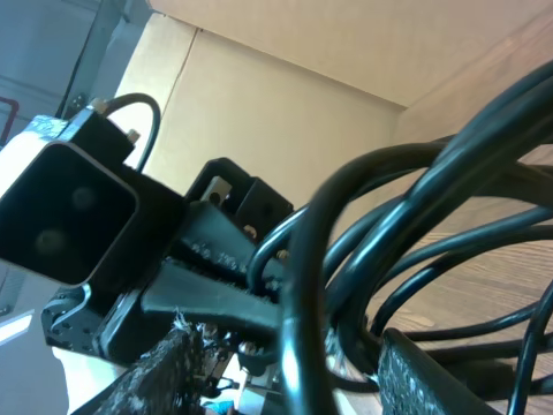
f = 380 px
(1) how much further back is pixel (176, 112) compared to pixel (251, 289)
Use centimeters.
Solution: The gap is 96.6 centimeters.
(2) What's the depth of pixel (139, 294) in this frame in centimeters?
Solution: Looks like 14.9 centimeters.
(3) Need the closer of pixel (212, 244) and pixel (295, 149) to the camera.
Solution: That would be pixel (212, 244).
(4) What's the as-the-crow-flies distance from pixel (55, 88) to pixel (139, 294) in centimeters?
Solution: It comes to 380.8 centimeters.
(5) Pixel (212, 244) and pixel (525, 113): distance in centimeters?
Solution: Approximately 10.8 centimeters.
(6) the depth at pixel (525, 113) in centimeters?
Solution: It's about 7.5 centimeters away.
